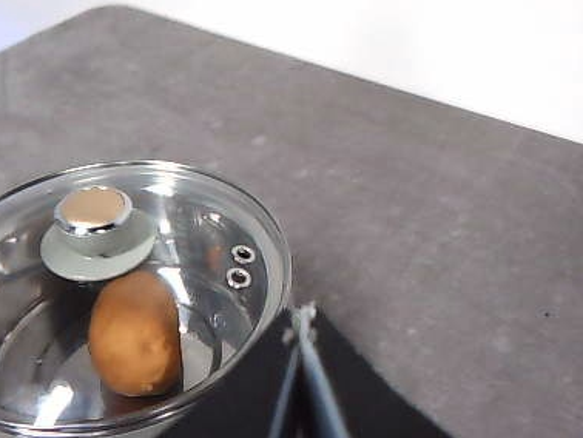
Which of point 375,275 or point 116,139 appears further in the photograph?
point 116,139

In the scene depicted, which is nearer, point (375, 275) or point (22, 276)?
point (22, 276)

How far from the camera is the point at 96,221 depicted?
419 millimetres

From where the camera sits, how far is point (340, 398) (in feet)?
0.310

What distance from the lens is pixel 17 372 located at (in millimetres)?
513

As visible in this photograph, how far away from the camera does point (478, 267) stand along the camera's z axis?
660 mm

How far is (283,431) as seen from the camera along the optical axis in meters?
0.103

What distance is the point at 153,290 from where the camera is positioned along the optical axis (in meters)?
0.496

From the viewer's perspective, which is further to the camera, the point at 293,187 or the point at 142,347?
the point at 293,187

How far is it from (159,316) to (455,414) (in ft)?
0.784

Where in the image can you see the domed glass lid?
(102, 287)

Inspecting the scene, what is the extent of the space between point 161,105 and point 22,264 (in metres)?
0.405

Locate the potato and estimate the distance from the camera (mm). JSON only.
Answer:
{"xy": [134, 333], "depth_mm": 465}

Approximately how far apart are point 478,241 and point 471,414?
200 millimetres

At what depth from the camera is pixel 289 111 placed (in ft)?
2.843

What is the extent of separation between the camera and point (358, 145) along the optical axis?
0.810 meters

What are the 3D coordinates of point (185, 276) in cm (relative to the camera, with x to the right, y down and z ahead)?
(-8.2, 4.5, 54.1)

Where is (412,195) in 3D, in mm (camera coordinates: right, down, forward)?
(130, -26, 742)

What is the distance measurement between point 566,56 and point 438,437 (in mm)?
776
